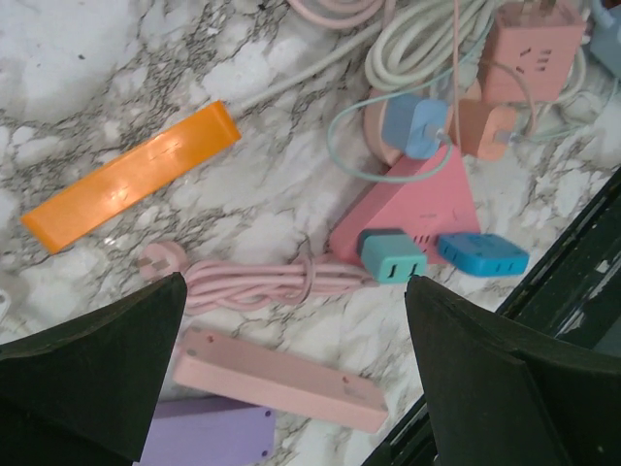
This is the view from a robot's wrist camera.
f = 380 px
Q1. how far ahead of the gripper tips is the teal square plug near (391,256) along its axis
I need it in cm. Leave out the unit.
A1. 9.0

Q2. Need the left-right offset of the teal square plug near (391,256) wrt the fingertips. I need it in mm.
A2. 65 right

